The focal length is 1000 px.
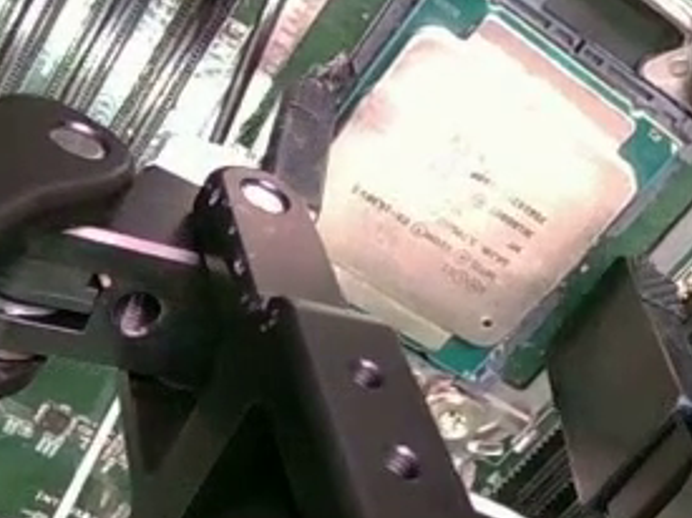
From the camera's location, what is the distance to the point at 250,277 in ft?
0.327

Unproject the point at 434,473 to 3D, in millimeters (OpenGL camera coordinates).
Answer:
(7, -17, -80)

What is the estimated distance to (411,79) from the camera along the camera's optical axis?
141 mm

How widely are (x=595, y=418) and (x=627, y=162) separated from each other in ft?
0.125

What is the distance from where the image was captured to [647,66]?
14.4 cm

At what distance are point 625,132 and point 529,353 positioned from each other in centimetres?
4.5

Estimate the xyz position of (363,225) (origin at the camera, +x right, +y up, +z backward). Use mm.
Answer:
(3, 5, -152)

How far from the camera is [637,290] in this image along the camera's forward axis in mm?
147

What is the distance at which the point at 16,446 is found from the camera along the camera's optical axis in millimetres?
186

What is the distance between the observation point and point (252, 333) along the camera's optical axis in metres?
0.095

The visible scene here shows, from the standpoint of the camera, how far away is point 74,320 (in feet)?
0.350

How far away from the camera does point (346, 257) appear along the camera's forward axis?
156 millimetres

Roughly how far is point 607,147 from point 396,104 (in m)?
0.031

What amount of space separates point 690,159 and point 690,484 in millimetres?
56

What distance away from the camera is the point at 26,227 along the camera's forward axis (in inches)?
3.76

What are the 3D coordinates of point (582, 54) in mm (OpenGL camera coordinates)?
(34, 30, -143)

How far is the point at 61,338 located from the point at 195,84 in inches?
2.18

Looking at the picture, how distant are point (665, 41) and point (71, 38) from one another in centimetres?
8.6
